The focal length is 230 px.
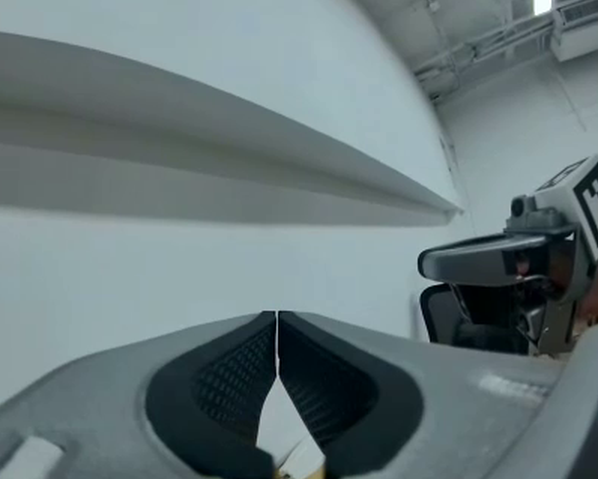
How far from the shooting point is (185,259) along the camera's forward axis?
38.0cm

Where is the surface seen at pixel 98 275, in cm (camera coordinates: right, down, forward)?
(-30.3, 6.7, 27.8)

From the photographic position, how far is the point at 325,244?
65.7cm

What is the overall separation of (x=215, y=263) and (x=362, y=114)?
58.0 centimetres

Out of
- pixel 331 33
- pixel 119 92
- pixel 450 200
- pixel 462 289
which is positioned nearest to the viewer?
pixel 462 289

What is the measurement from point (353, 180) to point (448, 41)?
243.7 cm

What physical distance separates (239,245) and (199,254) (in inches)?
3.50

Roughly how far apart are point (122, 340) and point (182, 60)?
0.428 m

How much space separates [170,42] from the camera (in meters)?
0.212

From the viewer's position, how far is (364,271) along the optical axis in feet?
2.573

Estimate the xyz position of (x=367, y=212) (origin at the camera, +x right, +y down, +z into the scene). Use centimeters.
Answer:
(26.8, -10.1, 86.8)

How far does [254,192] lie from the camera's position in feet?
1.654

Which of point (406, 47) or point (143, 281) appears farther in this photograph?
point (406, 47)

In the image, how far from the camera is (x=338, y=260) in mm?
690

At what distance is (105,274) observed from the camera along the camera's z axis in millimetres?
286

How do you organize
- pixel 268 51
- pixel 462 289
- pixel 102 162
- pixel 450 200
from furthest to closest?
pixel 450 200, pixel 268 51, pixel 102 162, pixel 462 289

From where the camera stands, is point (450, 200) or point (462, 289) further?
point (450, 200)

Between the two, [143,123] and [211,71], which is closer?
[211,71]

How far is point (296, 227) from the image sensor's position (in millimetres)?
584

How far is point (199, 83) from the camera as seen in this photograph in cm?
24.6

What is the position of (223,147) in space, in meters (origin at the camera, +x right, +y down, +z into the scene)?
(-0.167, -0.199, 0.453)

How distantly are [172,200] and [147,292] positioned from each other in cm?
16.6

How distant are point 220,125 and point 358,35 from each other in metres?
1.089
